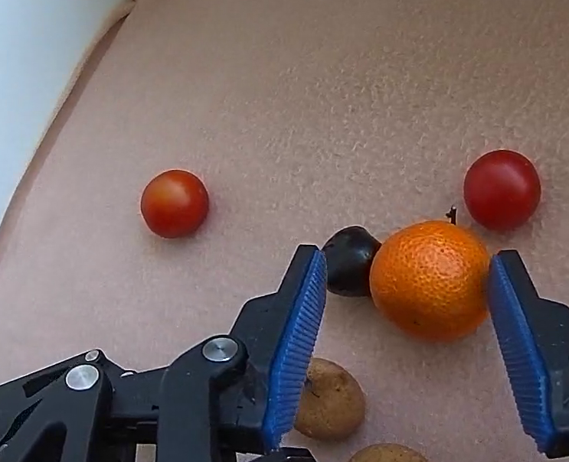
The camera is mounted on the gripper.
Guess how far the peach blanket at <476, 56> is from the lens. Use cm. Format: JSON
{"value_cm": 16.5}
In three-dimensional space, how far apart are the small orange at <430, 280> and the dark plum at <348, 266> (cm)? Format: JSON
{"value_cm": 3.8}
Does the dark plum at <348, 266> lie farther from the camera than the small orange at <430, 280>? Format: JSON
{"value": true}
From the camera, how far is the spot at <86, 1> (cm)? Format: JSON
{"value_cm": 35.0}
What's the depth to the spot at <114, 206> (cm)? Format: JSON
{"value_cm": 27.6}
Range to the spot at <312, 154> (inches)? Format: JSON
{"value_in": 7.8}
